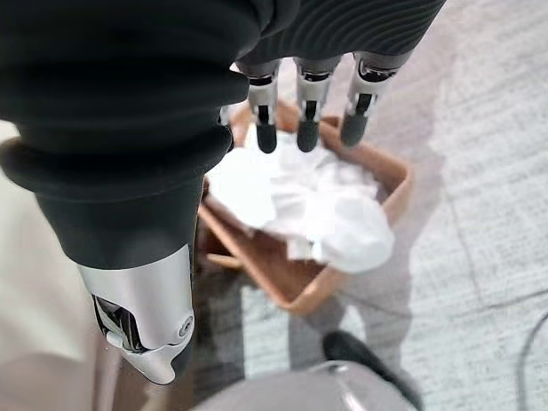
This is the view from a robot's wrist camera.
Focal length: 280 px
Can you tell how far the spot at (x=504, y=310) is from the camera, in cm? A rough figure will do. Format: JSON
Answer: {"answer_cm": 51}
What distance separates the spot at (x=217, y=256) from the spot at (x=542, y=94), in cm? A rough figure will do. Format: JSON
Answer: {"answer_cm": 82}
Compare the spot at (x=542, y=94) with the spot at (x=468, y=369): which one is closer to the camera? Format: JSON
Answer: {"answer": "spot at (x=468, y=369)"}
Given the spot at (x=519, y=366) and the spot at (x=533, y=236), return the one farther from the camera. Format: JSON
Answer: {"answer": "spot at (x=533, y=236)"}
Kindly provide the distance between the spot at (x=519, y=366) and the spot at (x=468, y=369). In cm, please. A rough figure will do. Format: JSON
Answer: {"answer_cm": 8}
Where along the depth axis is the spot at (x=77, y=371), counting from the camera, in cm? A rough figure will do. Format: JSON
Answer: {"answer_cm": 36}
Any idea how far the spot at (x=77, y=371) is from the spot at (x=533, y=236), in cm? A rough figure will do. Format: JSON
Answer: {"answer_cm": 79}
Give the depth of the spot at (x=217, y=256) relative to the camera. In cm, please. A rough figure will do. Format: JSON
Answer: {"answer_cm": 58}
